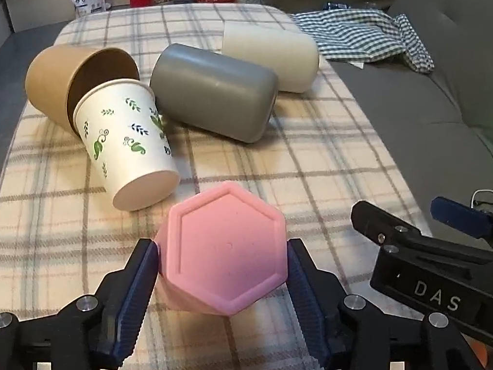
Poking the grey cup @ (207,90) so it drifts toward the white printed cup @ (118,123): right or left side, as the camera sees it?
right
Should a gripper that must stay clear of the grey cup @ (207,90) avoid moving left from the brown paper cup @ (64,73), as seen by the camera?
no
